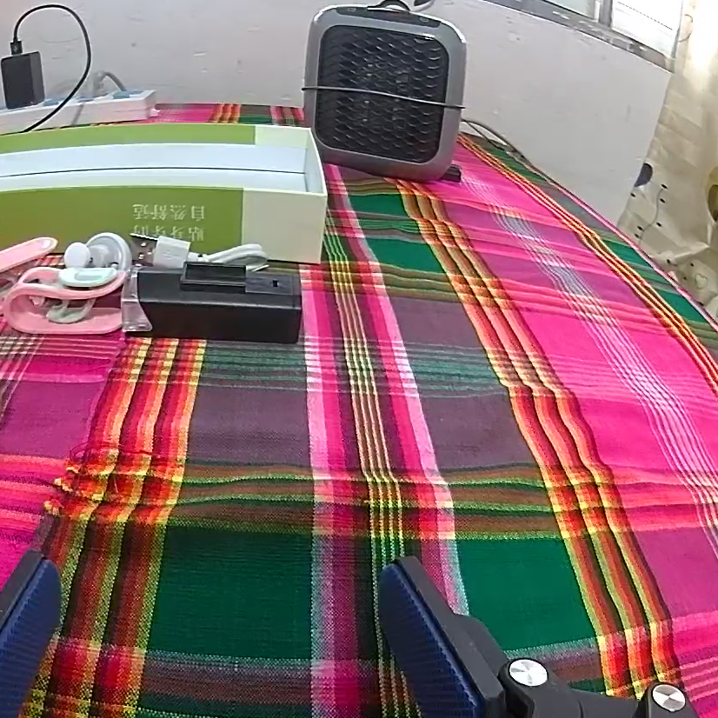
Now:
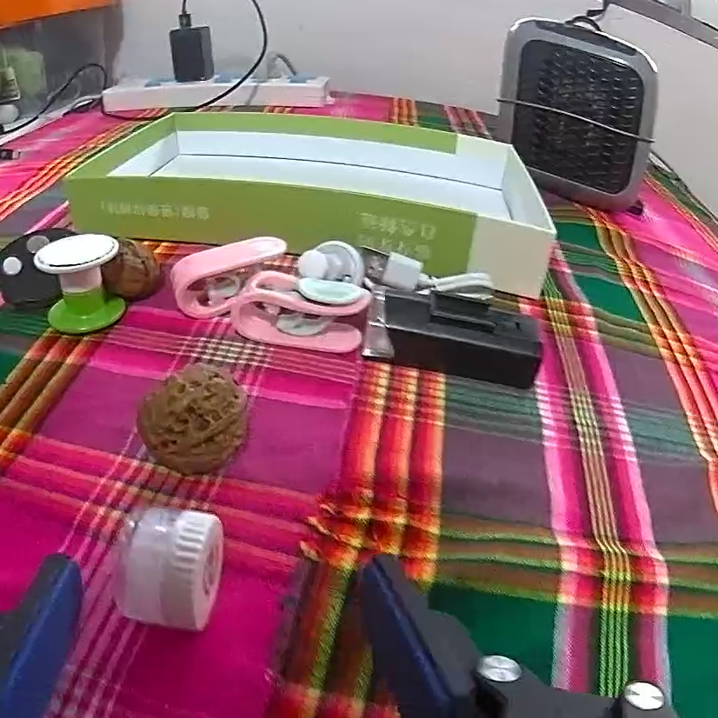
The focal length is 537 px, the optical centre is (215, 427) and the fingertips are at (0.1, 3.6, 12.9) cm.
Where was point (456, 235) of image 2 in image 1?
[226, 212]
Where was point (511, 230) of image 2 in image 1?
[278, 198]
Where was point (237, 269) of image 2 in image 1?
[12, 270]
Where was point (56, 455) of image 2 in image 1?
out of view
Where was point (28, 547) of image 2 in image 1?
out of view
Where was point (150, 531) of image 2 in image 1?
out of view
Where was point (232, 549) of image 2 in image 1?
out of view
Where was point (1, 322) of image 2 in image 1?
out of view
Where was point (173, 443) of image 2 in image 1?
out of view
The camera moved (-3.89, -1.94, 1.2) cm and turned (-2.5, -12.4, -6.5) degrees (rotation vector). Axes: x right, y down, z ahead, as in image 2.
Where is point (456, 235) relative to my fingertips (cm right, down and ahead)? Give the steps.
Same point in image 1: (226, 212)
Lens distortion: too large to triangulate
Estimated depth ≈ 20.1 cm
Right of the camera ≈ 10.3 cm
Down from the camera ≈ -8.2 cm
Offset = (right, down, depth) − fingertips = (10.3, -8.2, 20.1) − (0.1, 3.6, 12.9) = (10.2, -11.8, 7.2) cm
If I closed now, would that point be between the fingertips? no
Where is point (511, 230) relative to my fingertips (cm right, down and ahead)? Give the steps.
Same point in image 1: (278, 198)
Lens distortion: too large to triangulate
Estimated depth ≈ 18.9 cm
Right of the camera ≈ 12.4 cm
Down from the camera ≈ -8.3 cm
Offset = (right, down, depth) − fingertips = (12.4, -8.3, 18.9) − (0.1, 3.6, 12.9) = (12.3, -11.9, 6.0) cm
If I closed now, would that point be between the fingertips? no
